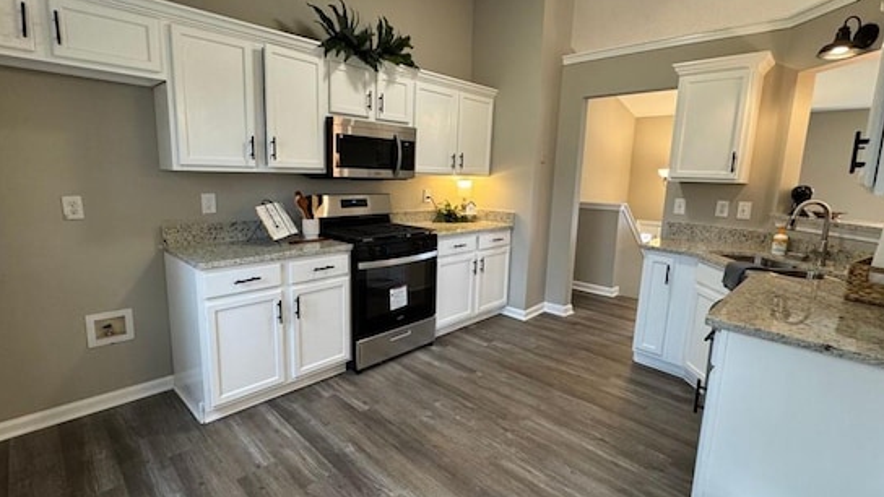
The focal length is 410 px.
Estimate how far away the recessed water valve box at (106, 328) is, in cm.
240.6
